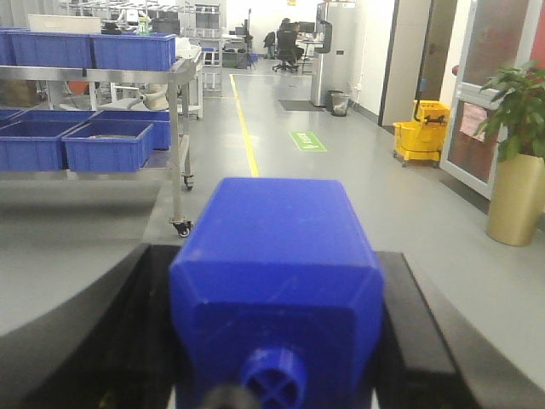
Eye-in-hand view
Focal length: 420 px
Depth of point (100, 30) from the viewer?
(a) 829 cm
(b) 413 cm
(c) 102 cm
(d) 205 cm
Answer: d
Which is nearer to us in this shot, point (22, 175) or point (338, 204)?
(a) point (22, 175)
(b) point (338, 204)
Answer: b
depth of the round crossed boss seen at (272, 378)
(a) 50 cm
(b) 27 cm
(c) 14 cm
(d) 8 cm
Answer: d
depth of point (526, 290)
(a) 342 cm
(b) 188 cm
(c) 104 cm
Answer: b
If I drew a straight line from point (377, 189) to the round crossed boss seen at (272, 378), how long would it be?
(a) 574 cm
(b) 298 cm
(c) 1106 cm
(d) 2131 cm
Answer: b
